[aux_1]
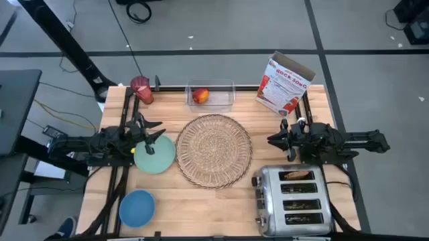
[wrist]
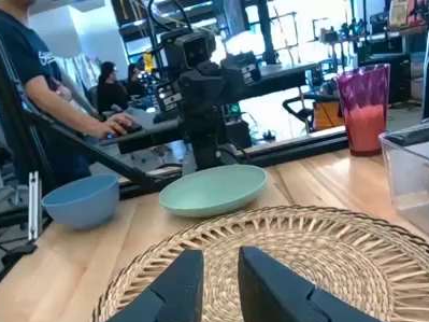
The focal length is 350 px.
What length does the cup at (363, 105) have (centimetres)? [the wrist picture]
16.3

